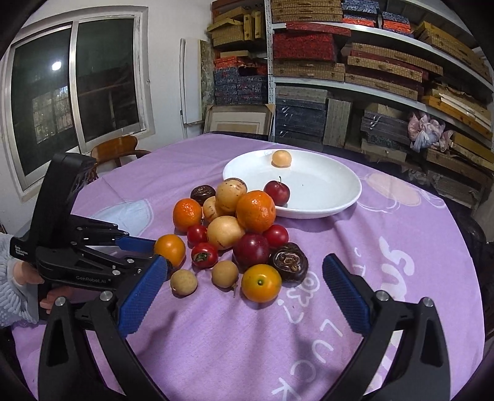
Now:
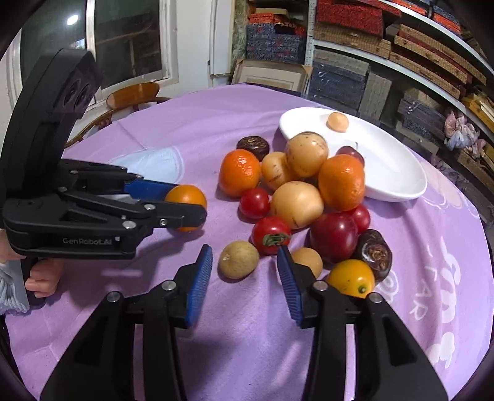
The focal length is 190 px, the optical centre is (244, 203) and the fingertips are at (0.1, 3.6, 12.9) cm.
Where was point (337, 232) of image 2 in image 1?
[249, 247]
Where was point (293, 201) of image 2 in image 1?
[217, 230]
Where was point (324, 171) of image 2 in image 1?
[238, 205]
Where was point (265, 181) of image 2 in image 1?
[206, 218]
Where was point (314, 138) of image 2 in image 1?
[232, 183]
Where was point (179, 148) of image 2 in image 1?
[149, 200]
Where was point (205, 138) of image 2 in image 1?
[168, 191]
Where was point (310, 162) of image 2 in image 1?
[229, 201]
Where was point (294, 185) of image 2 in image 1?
[219, 218]
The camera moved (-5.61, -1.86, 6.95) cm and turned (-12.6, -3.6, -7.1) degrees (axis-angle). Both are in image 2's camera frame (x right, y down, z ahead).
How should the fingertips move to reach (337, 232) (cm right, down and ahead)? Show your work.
Match in image 1: (249, 247)
Lens distortion: too large to triangulate
Depth by eye: about 12.7 cm
Right of the camera: about 6.9 cm
Down from the camera: about 2.2 cm
From the fingertips = (right, down, depth) - fingertips = (6.9, 2.2, 12.7) - (0.1, 3.6, 12.9) = (6.8, -1.4, -0.2) cm
Between the fingers? no
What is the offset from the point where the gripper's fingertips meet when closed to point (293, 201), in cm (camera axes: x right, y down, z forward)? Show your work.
Match in image 1: (217, 230)
Lens distortion: small
With the camera's turn undone = (217, 230) rotated by (12.6, 3.6, 7.1) degrees = (229, 185)
Shift in x = 229 - 293 = -64 px
Pixels from centre = 229 - 244 = -15 px
Depth = (focal length * move right - pixels from centre * move ahead) / shift = (190 * (-5.61) - (-15) * 6.95) / (-64) = (-1065.9 - (-104.25)) / (-64) = -961.65 / (-64) = 15.0 cm
Right of the camera = (x - centre x) * depth / focal length = (293 - 244) * 15.0 / 190 = 3.9 cm
Down from the camera = (y - centre y) * depth / focal length = (201 - 203) * 15.0 / 190 = -0.2 cm
From the fingertips = (right, down, depth) - fingertips = (3.9, -0.2, 15.0) - (0.1, 3.6, 12.9) = (3.8, -3.8, 2.1) cm
Between the fingers? no
